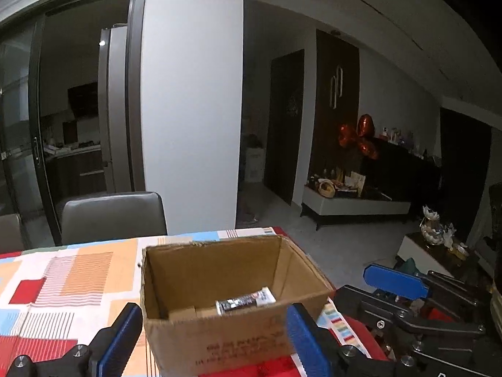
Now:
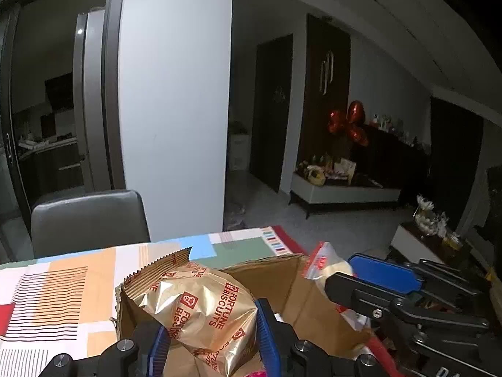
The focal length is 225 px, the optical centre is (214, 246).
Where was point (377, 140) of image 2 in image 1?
[386, 152]
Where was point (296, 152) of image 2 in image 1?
[308, 166]
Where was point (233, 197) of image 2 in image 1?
[247, 207]
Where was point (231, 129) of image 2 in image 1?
[246, 141]
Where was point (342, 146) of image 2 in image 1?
[352, 159]
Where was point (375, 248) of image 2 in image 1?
[384, 259]
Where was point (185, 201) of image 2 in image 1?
[200, 208]
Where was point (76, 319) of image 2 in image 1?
[101, 290]
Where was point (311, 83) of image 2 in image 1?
[321, 98]
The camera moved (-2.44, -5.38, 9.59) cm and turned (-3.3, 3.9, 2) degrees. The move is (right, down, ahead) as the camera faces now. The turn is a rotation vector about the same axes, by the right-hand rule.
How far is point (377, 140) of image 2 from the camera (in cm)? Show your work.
Match in image 1: (386, 152)
Lens distortion: too large to triangulate
Depth ~ 210.3 cm
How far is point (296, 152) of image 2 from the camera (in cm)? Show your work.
Match in image 1: (308, 166)
Lens distortion: too large to triangulate
Depth ~ 222.4 cm
